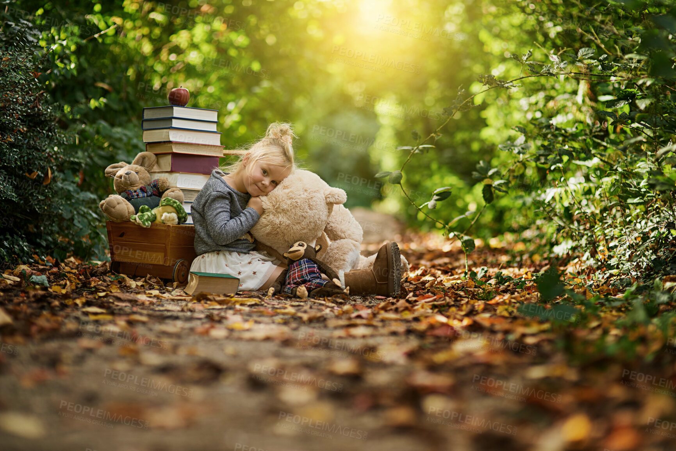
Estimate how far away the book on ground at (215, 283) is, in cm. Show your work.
Endpoints: (187, 283), (238, 285)
Actual span ≈ 32.2 cm
Span in the image = √((238 - 187)² + (285 - 283)²) = 51 px
Focal length ≈ 540 px
Distance from the camera = focal length × actual span / span in the image = 540 × 32.2 / 51 = 340.9 cm
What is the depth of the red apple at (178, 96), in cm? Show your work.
Endpoints: (167, 96), (189, 96)
Actual span ≈ 17.1 cm
Span in the image = 189 - 167 = 22 px
Distance from the camera = focal length × actual span / span in the image = 540 × 17.1 / 22 = 419.7 cm
